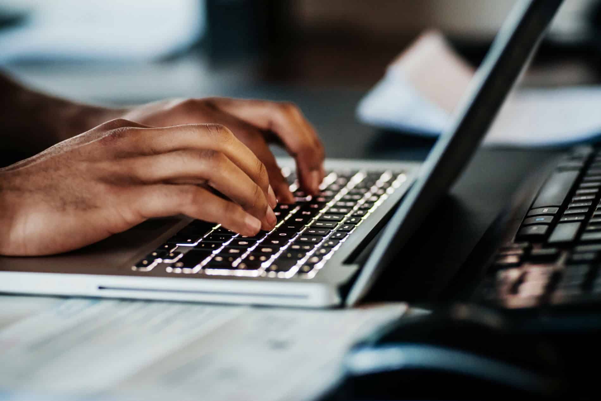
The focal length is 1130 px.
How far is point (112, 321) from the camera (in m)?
0.66
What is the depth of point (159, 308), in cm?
67.7
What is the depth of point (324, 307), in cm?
66.5
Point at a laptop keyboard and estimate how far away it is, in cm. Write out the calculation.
Location: (288, 237)
Edge pixels: (134, 270), (405, 179)
Span in pixels = √((405 - 134)² + (270 - 179)²) = 286 px
Actual span ≈ 19.0 cm
Depth = focal length × actual span / span in pixels = 1130 × 19.0 / 286 = 75.1 cm
